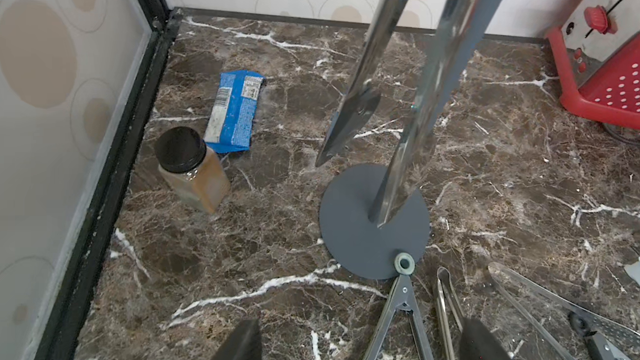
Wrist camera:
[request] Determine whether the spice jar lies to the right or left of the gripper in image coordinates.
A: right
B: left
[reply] B: left
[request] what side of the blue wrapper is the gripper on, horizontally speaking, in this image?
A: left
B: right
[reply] B: right
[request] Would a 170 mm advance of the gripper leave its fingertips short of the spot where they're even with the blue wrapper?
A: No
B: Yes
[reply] B: Yes
